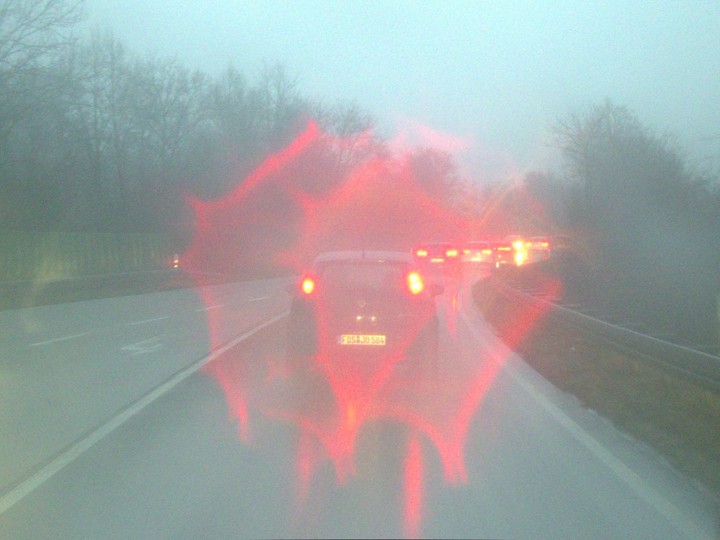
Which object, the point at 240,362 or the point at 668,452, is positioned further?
the point at 240,362

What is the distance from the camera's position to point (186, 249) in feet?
174

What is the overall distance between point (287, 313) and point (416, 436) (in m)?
1.78

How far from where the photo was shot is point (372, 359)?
50.7ft

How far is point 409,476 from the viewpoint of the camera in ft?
50.4

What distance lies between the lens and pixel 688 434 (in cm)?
1235

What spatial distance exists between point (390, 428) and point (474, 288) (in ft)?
139

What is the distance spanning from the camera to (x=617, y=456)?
1101 cm

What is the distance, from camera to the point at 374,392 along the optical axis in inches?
609

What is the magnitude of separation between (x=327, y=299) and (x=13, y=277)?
22937 mm

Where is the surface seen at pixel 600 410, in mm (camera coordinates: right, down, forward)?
(2307, 1332, 14750)

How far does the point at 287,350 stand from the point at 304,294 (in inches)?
24.2

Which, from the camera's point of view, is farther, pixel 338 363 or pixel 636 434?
pixel 338 363

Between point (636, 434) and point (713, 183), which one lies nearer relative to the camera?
point (636, 434)

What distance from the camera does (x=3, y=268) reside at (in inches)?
1428

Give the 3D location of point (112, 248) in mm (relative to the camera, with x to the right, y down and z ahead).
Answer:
(-7315, -623, 45545)

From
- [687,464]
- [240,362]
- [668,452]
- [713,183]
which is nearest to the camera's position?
[687,464]

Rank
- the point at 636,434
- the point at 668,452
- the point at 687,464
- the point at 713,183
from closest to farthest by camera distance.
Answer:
1. the point at 687,464
2. the point at 668,452
3. the point at 636,434
4. the point at 713,183

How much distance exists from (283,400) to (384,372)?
1056 mm

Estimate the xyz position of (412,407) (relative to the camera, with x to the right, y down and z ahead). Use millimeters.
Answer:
(530, 1364, 15451)

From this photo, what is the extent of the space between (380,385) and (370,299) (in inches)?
33.7

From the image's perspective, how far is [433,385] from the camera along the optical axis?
1541cm

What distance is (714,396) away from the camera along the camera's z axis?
560 inches
